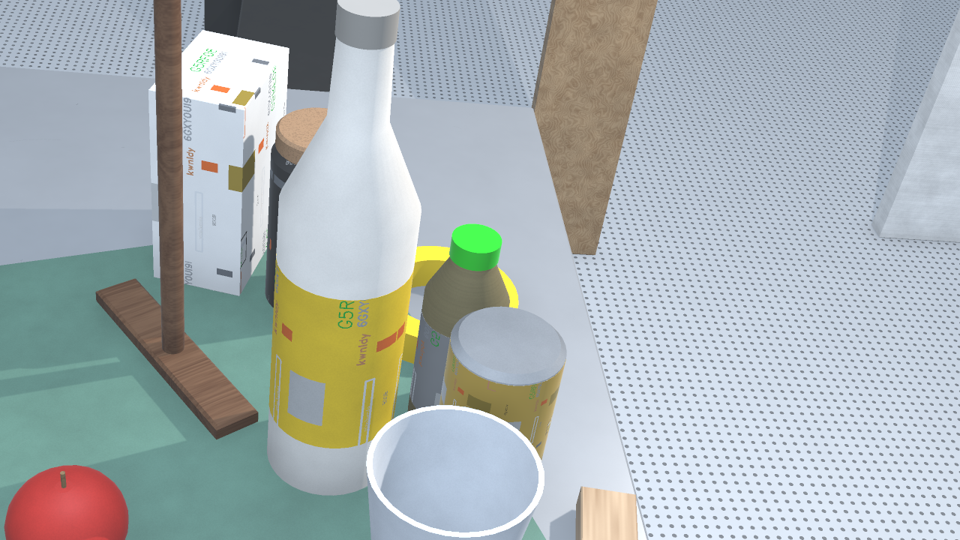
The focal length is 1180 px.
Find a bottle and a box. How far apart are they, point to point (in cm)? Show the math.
Bottle: at (343, 269), depth ≈ 61.0 cm
Box: at (224, 156), depth ≈ 78.2 cm
Gap across the image ≈ 12.4 cm
Depth gap = 78.2 - 61.0 = 17.2 cm
Distance = sqrt(gap across the image^2 + depth gap^2) = sqrt(12.4^2 + 17.2^2) = 21.2 cm
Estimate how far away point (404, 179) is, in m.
0.614
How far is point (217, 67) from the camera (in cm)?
79.8
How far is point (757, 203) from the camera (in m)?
2.741
